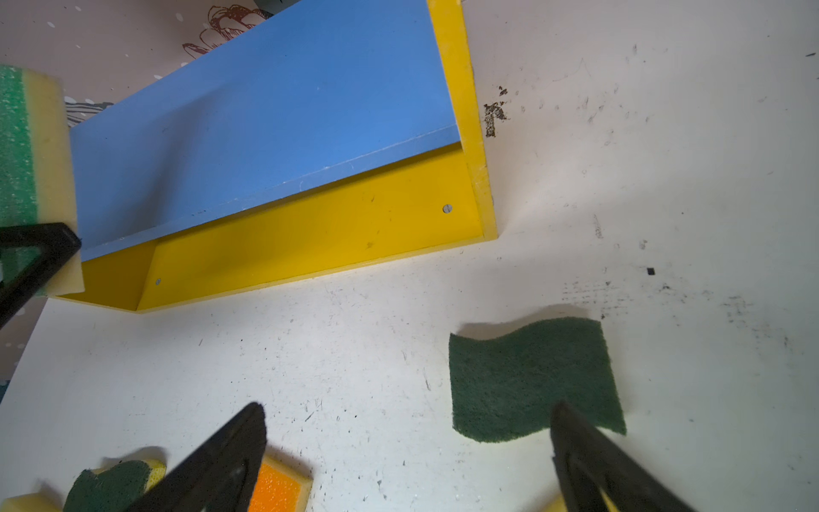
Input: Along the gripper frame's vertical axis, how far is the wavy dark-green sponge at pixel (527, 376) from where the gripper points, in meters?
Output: 0.079 meters down.
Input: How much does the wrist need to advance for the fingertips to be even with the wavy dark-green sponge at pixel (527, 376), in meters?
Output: 0.082 meters.
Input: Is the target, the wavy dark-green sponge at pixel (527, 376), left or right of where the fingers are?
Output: Right.
